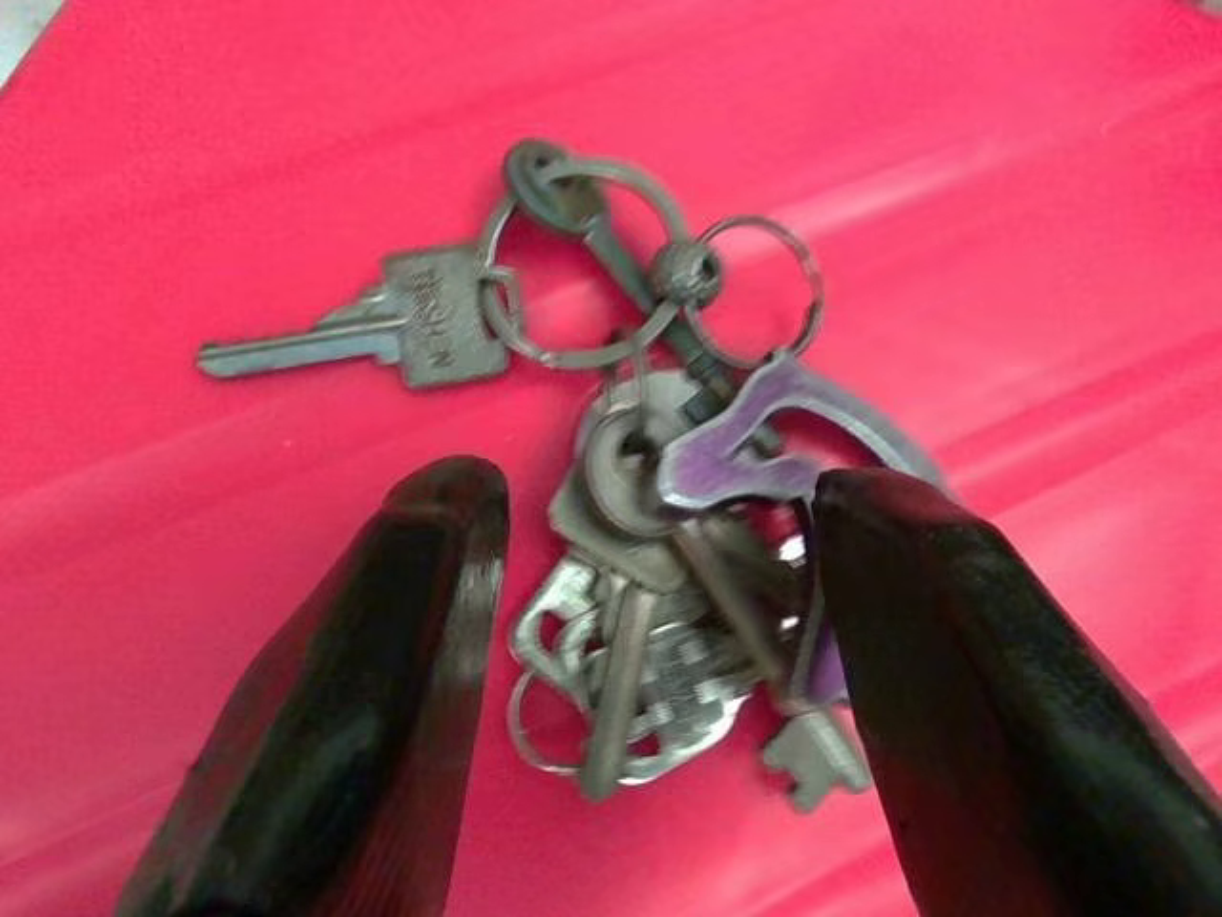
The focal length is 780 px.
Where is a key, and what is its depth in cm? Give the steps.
Location: (417, 319)
Endpoints: (196, 360), (478, 309)
Apparent size = sqrt((478 - 196)^2 + (360 - 309)^2) = 287 px
Real size: about 4.3 cm
Depth = focal length * real size / apparent size = 780 * 4.3 / 287 = 11.7 cm
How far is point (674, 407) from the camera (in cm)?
12.0
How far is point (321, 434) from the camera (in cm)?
12.2
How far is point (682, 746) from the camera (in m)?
0.113
